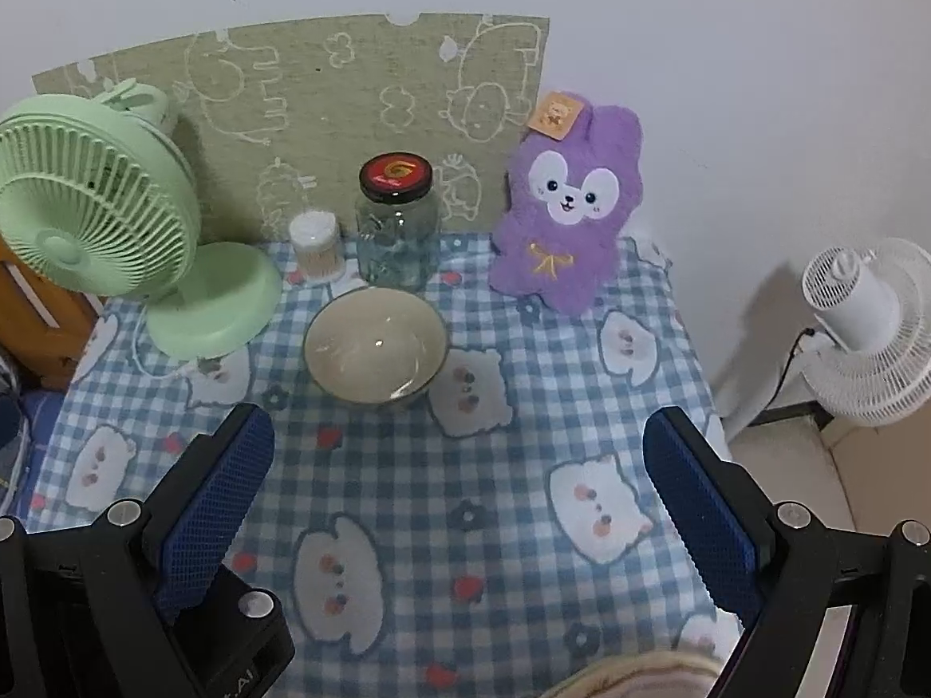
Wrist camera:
Operator: From the viewpoint of the camera, is the bowl near (374, 345) to the right or left of the purple plush toy near (573, 191)?
Robot: left
Operator: Is the width of the purple plush toy near (573, 191) over 20 centimetres?
Robot: No
Operator: To get to the bowl near (374, 345), does the purple plush toy near (573, 191) need to travel up or down in the frame?
Robot: down
Operator: Is the width of the bowl near (374, 345) smaller than 8 centimetres?
Robot: No
